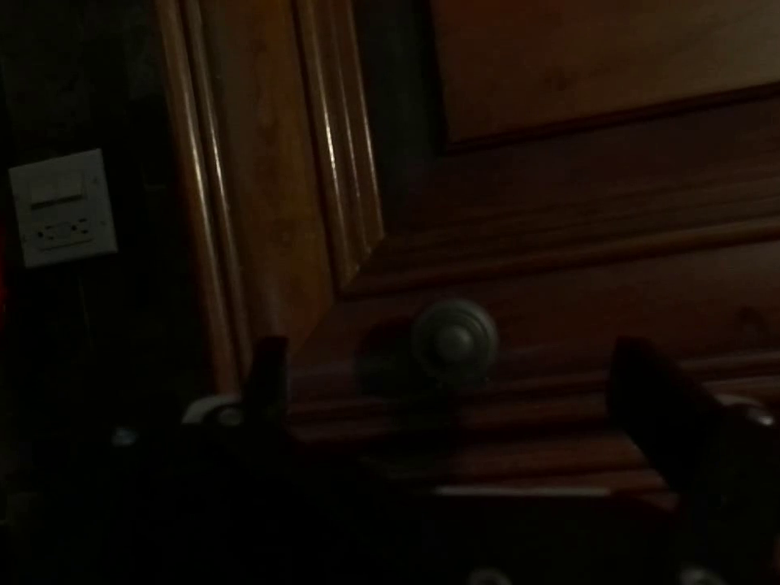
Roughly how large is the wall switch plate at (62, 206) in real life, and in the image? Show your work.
True size ≈ 11.2 cm
Edges: (53, 159), (72, 260)
Size in pixels = √((72 − 53)² + (260 − 159)²) = 103 px
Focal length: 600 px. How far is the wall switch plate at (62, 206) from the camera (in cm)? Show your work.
Depth = focal length × true size ÷ size in pixels = 600 × 11.2 ÷ 103 = 65.2 cm
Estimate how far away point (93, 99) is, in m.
0.645
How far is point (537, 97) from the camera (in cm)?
20.0
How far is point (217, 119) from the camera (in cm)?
22.3
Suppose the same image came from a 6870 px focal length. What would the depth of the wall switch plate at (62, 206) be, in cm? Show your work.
Depth = focal length × true size ÷ size in pixels = 6870 × 11.2 ÷ 103 = 747.0 cm
